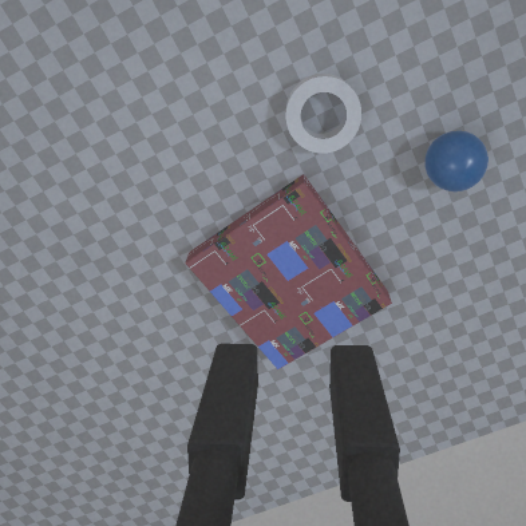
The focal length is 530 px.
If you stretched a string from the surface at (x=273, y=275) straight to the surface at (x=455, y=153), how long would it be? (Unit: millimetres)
160 mm.
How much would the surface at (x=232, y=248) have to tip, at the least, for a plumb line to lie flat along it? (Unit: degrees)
90 deg.
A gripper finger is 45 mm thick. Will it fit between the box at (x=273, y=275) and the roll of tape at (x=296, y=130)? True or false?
False.
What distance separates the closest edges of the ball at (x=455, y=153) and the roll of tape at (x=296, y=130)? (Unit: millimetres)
52 mm.
